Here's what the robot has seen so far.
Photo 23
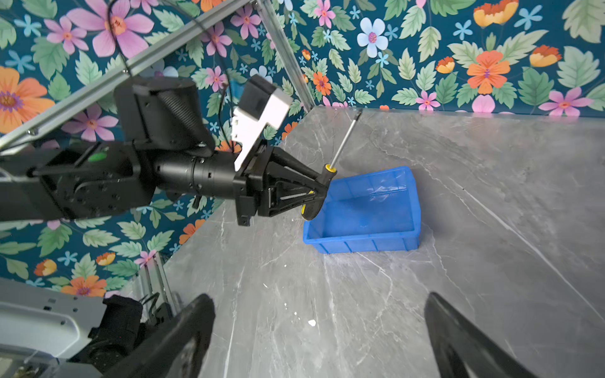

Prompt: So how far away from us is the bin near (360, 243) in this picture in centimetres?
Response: 35.7 cm.

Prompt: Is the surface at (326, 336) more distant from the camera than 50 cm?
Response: No.

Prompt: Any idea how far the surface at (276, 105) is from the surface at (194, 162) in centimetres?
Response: 11.8 cm.

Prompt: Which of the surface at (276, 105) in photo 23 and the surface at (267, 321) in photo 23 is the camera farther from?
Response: The surface at (267, 321) in photo 23.

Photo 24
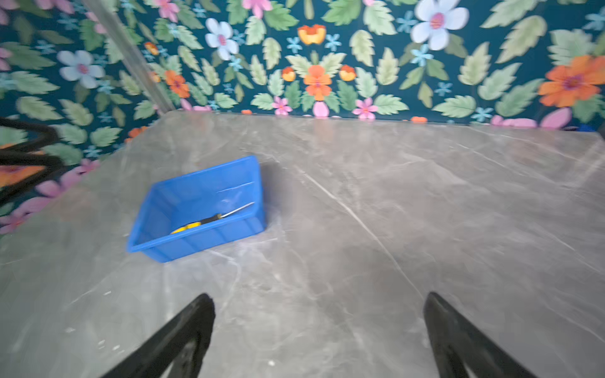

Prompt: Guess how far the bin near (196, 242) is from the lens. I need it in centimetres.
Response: 33.3 cm.

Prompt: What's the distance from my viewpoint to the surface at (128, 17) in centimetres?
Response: 60.5 cm.

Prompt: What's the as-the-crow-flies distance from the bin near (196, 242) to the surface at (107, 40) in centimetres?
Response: 70.7 cm.

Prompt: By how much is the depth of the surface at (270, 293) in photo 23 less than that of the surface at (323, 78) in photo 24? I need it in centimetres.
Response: 11.1 cm.

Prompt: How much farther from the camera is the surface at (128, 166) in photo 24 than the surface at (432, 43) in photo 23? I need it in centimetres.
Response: 9.4 cm.

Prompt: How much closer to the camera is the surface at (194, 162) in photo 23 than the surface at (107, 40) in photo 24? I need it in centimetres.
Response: 38.1 cm.

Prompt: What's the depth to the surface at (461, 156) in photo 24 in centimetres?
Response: 39.3 cm.

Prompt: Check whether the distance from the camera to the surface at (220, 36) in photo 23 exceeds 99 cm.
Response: No.

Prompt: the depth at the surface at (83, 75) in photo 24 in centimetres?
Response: 58.9 cm.

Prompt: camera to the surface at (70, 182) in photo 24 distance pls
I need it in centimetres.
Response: 59.5 cm.

